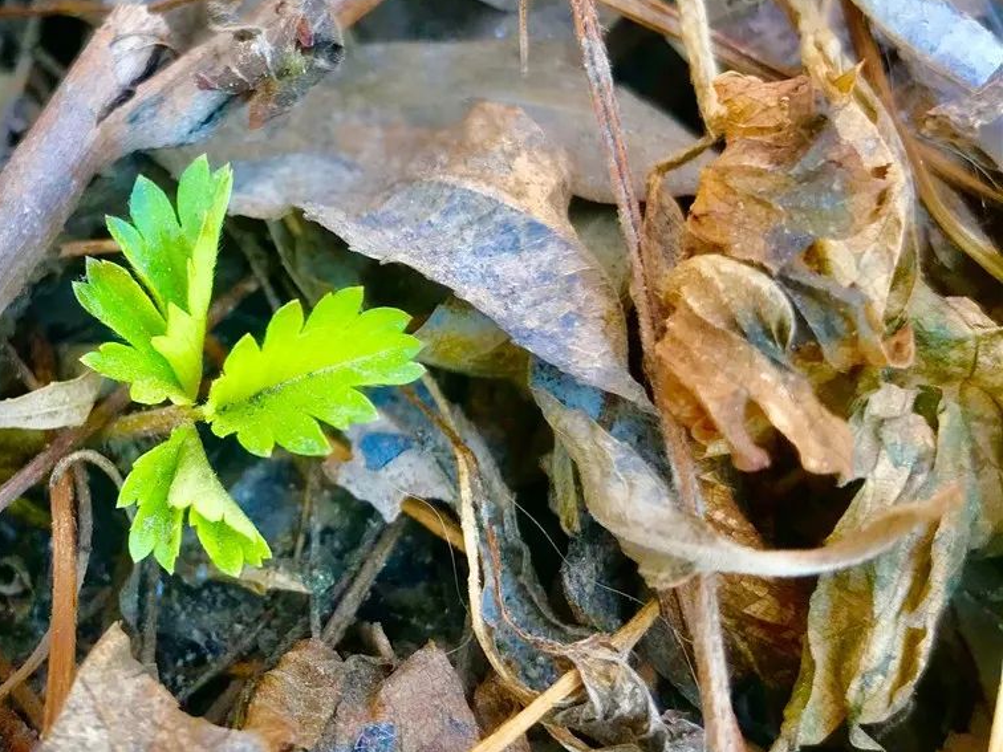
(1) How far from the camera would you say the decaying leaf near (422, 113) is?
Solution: 12 cm
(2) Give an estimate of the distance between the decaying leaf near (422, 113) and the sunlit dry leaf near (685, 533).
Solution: 4 cm
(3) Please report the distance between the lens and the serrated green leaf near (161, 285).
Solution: 11 cm
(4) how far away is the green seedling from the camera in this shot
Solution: 11 cm
